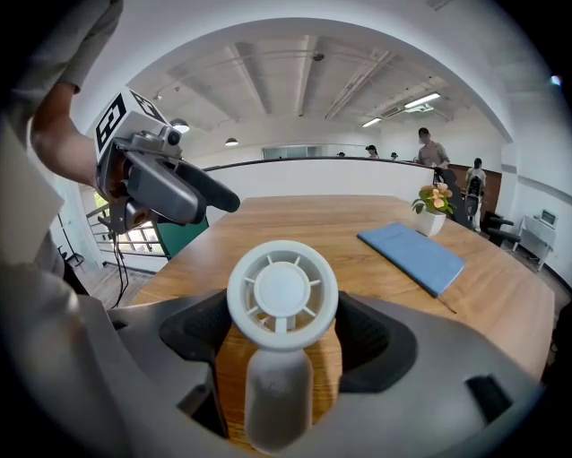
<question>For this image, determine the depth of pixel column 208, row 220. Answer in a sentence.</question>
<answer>Pixel column 208, row 220 has a depth from the camera of 93.7 centimeters.</answer>
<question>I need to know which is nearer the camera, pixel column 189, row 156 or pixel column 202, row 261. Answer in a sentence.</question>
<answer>Between pixel column 189, row 156 and pixel column 202, row 261, the lens is nearest to pixel column 202, row 261.</answer>
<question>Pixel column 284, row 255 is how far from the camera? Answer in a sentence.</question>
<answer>Looking through the camera, pixel column 284, row 255 is about 10.8 centimeters away.</answer>
